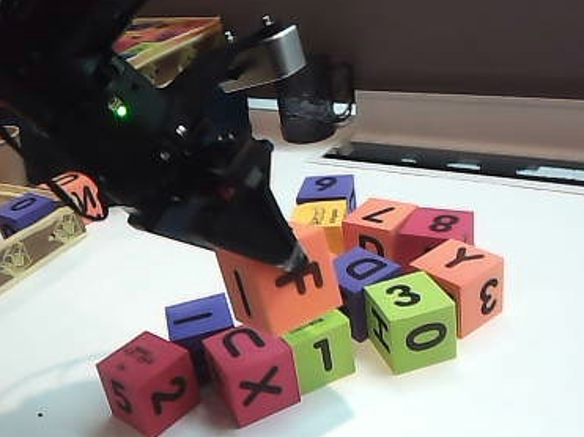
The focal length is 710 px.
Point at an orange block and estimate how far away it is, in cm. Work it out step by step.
Position in the image: (465, 269)
Endpoints: (444, 242), (494, 316)
Size in pixels = sqrt((494 - 444)**2 + (316 - 242)**2) = 89 px
Actual size ~ 7.0 cm
Distance from the camera = focal length * actual size / size in pixels = 710 * 7.0 / 89 = 55.8 cm
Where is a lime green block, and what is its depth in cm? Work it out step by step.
Position in the image: (321, 345)
Endpoints: (295, 361), (352, 338)
Size in pixels = sqrt((352 - 295)**2 + (361 - 338)**2) = 61 px
Actual size ~ 4.7 cm
Distance from the camera = focal length * actual size / size in pixels = 710 * 4.7 / 61 = 54.7 cm
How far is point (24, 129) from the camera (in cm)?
90.8
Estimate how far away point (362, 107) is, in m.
0.936
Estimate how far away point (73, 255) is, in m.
0.797
